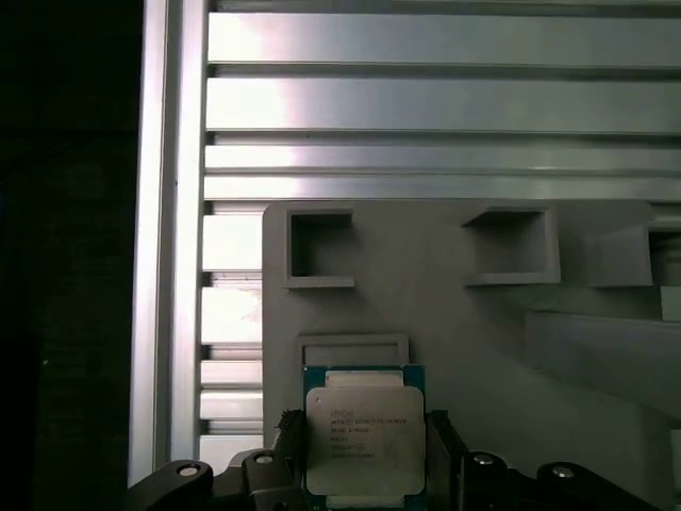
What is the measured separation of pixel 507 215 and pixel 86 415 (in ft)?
3.823

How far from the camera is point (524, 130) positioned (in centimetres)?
24.1

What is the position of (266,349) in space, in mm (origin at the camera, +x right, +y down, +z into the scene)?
(-38, 47, 223)

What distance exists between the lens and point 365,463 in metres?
0.149

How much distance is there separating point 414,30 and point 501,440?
235 millimetres

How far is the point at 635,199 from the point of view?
23.6cm

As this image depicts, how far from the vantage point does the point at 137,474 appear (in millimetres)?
221

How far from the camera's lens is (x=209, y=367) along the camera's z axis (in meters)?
0.229

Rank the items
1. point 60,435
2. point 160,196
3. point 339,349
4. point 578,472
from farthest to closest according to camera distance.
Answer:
1. point 60,435
2. point 160,196
3. point 339,349
4. point 578,472

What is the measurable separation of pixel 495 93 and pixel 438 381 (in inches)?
6.55

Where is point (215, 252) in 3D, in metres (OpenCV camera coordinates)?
(-0.069, -0.005, 0.234)

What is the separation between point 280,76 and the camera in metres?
0.244

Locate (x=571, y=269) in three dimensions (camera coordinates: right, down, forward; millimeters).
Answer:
(127, 5, 229)

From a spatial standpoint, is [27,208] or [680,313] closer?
[680,313]

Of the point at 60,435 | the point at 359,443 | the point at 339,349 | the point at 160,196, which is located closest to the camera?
the point at 359,443

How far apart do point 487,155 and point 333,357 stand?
0.467 ft

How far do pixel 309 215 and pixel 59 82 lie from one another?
1218 mm

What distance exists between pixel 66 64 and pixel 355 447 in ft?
4.297

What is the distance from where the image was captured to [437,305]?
0.227 metres

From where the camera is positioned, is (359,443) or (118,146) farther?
(118,146)

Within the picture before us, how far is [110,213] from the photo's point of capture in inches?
42.02

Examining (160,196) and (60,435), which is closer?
(160,196)

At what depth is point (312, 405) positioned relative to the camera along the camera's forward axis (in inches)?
5.95
